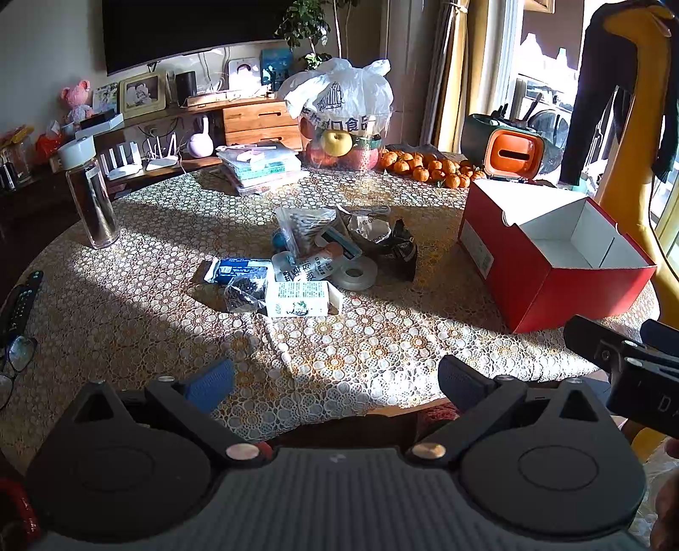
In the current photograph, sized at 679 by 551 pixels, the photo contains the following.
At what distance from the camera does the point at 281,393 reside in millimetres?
295

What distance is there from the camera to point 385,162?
0.69 metres

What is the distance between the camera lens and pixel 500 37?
111.8cm

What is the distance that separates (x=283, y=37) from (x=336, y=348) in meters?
1.84

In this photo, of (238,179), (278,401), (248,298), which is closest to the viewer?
(278,401)

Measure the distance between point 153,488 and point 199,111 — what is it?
6.008 feet

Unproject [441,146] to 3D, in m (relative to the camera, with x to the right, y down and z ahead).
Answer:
(0.583, -0.753, 1.573)

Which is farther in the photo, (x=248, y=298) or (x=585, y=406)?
(x=248, y=298)

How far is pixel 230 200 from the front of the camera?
0.58 metres

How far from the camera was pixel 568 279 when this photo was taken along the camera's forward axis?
286 mm

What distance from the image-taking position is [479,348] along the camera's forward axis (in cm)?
33.6

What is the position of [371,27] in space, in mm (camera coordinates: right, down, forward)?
(202, -1488, 1403)

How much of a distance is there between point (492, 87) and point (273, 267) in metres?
1.67

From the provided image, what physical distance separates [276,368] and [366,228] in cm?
22.9

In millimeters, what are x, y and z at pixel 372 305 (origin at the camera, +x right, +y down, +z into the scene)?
(44, 28, 384)

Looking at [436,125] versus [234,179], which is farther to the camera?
[436,125]

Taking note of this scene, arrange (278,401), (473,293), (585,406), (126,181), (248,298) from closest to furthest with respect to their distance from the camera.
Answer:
(585,406)
(278,401)
(248,298)
(473,293)
(126,181)

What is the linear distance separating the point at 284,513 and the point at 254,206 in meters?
0.57

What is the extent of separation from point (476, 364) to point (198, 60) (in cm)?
210.6

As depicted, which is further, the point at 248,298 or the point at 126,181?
the point at 126,181

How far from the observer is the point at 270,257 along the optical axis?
0.45 meters

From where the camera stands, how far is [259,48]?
1521mm

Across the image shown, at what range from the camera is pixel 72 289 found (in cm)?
38.6
